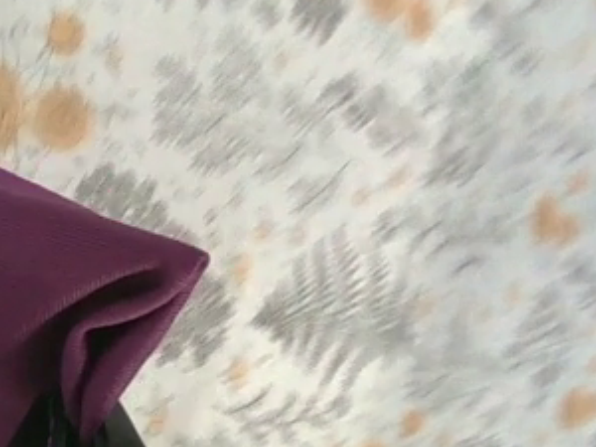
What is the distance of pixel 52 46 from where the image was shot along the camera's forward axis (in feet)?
1.26

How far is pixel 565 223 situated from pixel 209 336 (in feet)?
1.29

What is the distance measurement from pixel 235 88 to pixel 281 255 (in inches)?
3.98

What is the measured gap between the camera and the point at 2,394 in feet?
0.53

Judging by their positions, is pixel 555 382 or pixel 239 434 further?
pixel 555 382

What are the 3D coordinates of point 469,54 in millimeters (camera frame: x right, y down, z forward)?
(112, -114, 639)

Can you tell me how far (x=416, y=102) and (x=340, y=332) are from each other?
159 millimetres

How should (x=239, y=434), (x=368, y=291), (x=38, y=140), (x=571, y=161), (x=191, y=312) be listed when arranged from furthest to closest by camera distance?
(x=571, y=161) → (x=368, y=291) → (x=239, y=434) → (x=191, y=312) → (x=38, y=140)

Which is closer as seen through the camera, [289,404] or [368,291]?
[289,404]

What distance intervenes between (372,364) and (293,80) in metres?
0.20

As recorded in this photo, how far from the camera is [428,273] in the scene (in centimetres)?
62.4

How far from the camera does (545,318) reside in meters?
0.76

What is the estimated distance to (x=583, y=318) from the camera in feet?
2.63

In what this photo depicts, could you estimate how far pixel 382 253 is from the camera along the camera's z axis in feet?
1.91

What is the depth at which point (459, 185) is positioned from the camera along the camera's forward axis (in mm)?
642

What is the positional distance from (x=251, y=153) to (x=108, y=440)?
1.239 ft

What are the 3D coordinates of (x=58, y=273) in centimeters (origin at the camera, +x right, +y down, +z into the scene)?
(-4.5, 0.9, 15.7)

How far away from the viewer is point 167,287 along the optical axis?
0.507ft

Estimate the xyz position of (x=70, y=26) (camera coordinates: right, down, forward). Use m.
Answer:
(-0.105, -0.091, 0.390)

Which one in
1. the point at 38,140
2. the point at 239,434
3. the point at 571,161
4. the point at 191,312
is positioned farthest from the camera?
the point at 571,161

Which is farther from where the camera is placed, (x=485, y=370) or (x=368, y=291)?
(x=485, y=370)

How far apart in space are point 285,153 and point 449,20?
0.586 ft

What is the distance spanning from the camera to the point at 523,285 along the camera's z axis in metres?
0.72
